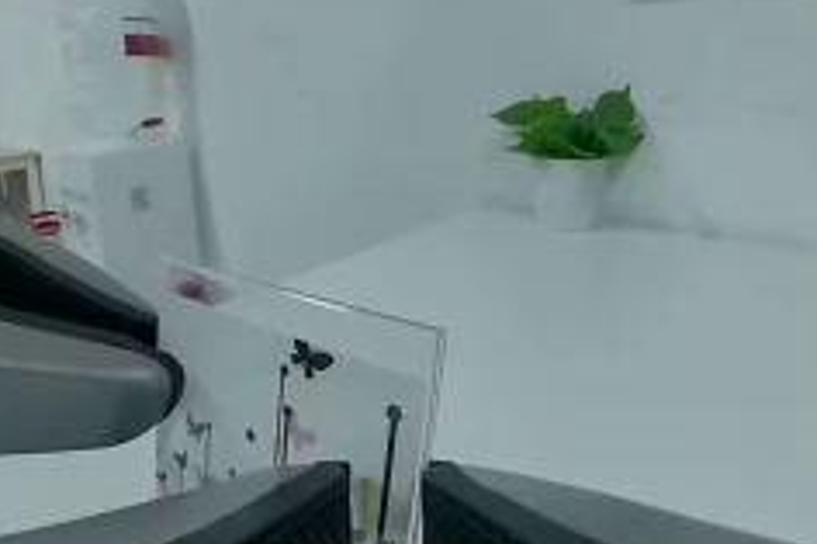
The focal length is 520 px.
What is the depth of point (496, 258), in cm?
58.6
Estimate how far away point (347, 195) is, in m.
0.993
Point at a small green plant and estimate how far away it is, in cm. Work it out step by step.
Location: (552, 129)
Opposite edges: (512, 134), (643, 120)
Size in the image = sqrt((643 - 512)^2 + (134 - 120)^2) = 132 px
True size: about 17.0 cm
Distance = focal length * true size / size in the image = 520 * 17.0 / 132 = 67.0 cm
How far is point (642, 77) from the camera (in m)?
0.643
